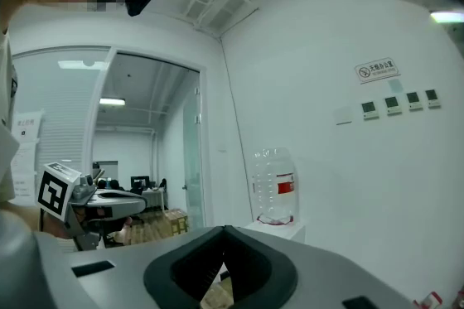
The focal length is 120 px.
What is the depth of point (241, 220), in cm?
114.4
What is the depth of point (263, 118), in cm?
93.8
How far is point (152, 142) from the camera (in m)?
4.255
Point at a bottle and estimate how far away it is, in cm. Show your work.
Position in the image: (273, 186)
Opposite edges: (252, 187), (294, 185)
Apparent size = √((294 - 252)² + (187 - 185)²) = 42 px
Physical size ≈ 23.5 cm
Depth = focal length × physical size / apparent size = 120 × 23.5 / 42 = 67.1 cm
